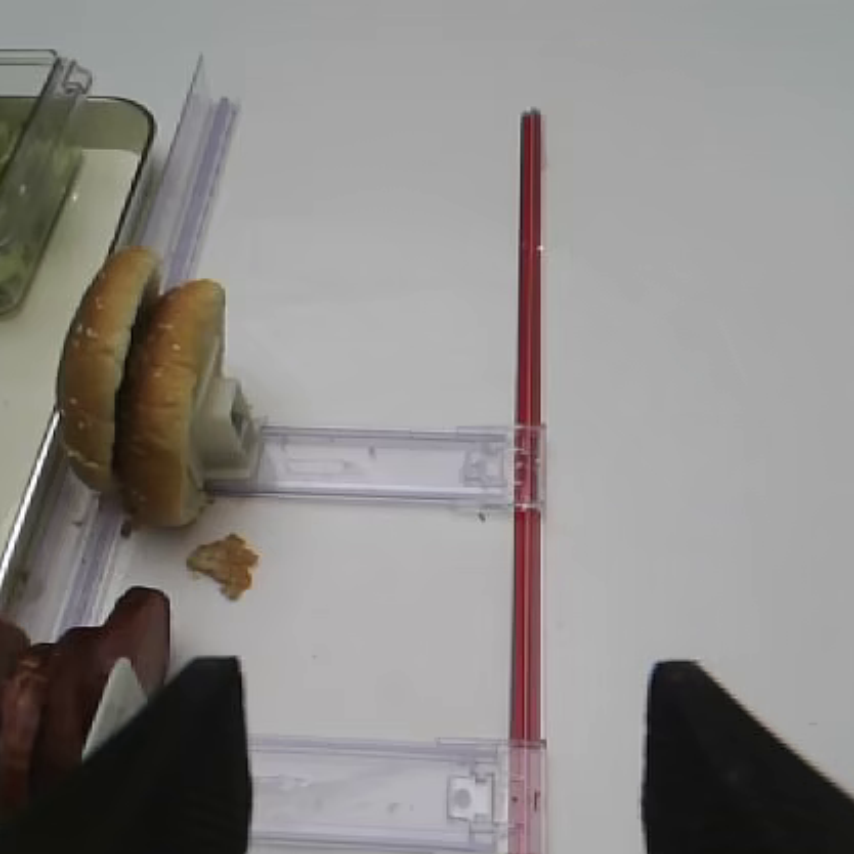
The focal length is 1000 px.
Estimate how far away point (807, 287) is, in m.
0.454
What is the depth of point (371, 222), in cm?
48.4
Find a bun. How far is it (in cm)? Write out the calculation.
Pixel: (103, 328)
Endpoints: (76, 474), (126, 248)
Size in pixels = sqrt((126 - 76)^2 + (474 - 248)^2) = 231 px
Physical size ≈ 7.9 cm
Distance = focal length * physical size / size in pixels = 1000 * 7.9 / 231 = 34.2 cm
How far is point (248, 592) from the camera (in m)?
0.371
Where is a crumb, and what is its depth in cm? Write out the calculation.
Pixel: (226, 562)
Endpoints: (204, 545), (250, 579)
Size in pixels = sqrt((250 - 204)^2 + (579 - 545)^2) = 57 px
Physical size ≈ 2.3 cm
Distance = focal length * physical size / size in pixels = 1000 * 2.3 / 57 = 40.4 cm
